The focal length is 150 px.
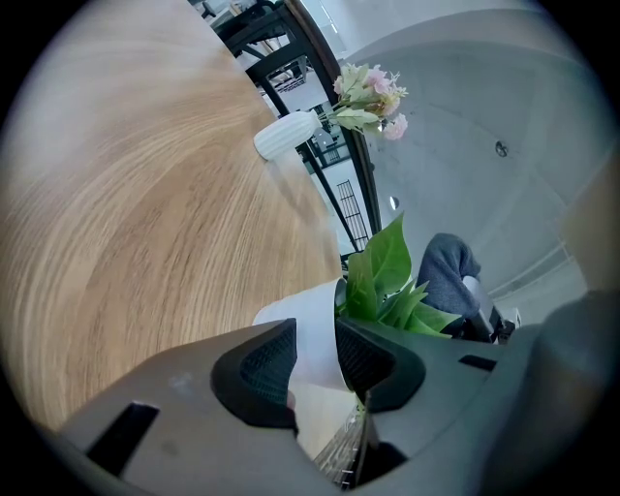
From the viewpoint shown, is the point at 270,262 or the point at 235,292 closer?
the point at 235,292

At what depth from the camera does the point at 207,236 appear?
124mm

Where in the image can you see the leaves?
(387, 271)

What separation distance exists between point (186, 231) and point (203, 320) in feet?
0.25

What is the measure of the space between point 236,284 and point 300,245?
0.18 metres

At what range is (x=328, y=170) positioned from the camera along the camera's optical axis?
7.20 meters

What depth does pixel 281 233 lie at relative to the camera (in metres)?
0.25

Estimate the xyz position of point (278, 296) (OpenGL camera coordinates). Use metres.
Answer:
(-0.046, -0.070, -0.197)

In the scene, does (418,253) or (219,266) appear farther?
(418,253)

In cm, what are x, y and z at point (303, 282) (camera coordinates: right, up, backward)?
(-1.5, -6.8, -27.8)

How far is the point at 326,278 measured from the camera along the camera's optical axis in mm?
407

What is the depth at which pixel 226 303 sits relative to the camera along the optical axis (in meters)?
0.12

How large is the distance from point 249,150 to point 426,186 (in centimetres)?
518.7

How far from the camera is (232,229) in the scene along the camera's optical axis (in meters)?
0.16

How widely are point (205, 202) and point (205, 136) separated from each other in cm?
9.9

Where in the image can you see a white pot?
(308, 331)

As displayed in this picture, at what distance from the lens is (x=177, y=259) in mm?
93

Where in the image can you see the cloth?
[447, 273]

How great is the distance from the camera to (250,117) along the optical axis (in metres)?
0.24
